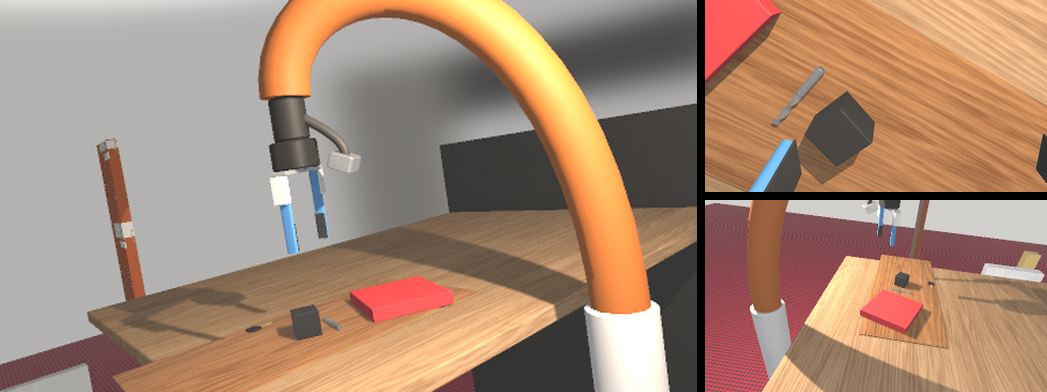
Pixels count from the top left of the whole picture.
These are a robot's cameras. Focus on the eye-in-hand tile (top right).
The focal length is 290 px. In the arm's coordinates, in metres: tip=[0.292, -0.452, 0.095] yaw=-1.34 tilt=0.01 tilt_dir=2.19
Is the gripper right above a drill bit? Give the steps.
Drill bit: pixel (801, 93)
Where the gripper would land: (903, 55)
Error right in the image ≈ -0.093 m
Error up in the image ≈ -0.030 m
Image right, in the arm's axes = (cos(yaw), sin(yaw)) = (cos(-1.34), sin(-1.34)) = (0.229, -0.973)
Image up, in the arm's axes = (-sin(yaw), cos(yaw)) = (0.973, 0.229)
Move = error right * image right + error up * image up = -0.093 * (0.229, -0.973) + (-0.030) * (0.973, 0.229) = (-0.050, 0.084) m
Goal = tip + move = (0.292, -0.452) + (-0.050, 0.084) = (0.242, -0.368) m
Distance to move = sqrt((-0.050)^2 + 0.084^2) = 0.098 m
Lined up (within 0.02 m)? 0.098 >= 0.02, so no
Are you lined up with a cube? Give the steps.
Cube: pixel (841, 129)
Where the gripper would land: (903, 55)
Error right in the image ≈ -0.053 m
Error up in the image ≈ -0.050 m
Image right, in the arm's axes = (cos(yaw), sin(yaw)) = (cos(-1.34), sin(-1.34)) = (0.229, -0.973)
Image up, in the arm's axes = (-sin(yaw), cos(yaw)) = (0.973, 0.229)
Move = error right * image right + error up * image up = -0.053 * (0.229, -0.973) + (-0.050) * (0.973, 0.229) = (-0.061, 0.040) m
Goal = tip + move = (0.292, -0.452) + (-0.061, 0.040) = (0.231, -0.412) m
Distance to move = sqrt((-0.061)^2 + 0.040^2) = 0.073 m
Lined up (within 0.02 m)? 0.073 >= 0.02, so no
